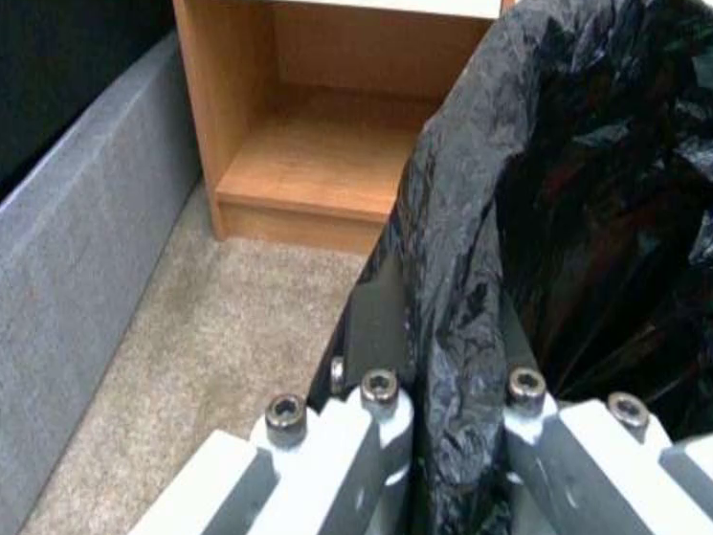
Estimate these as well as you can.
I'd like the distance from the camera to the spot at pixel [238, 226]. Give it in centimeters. Close to 73.1 centimetres.
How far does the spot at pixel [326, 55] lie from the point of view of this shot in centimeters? Roughly 88.3 centimetres.
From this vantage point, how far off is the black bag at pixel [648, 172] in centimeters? Roughly 18.5 centimetres from the viewpoint.
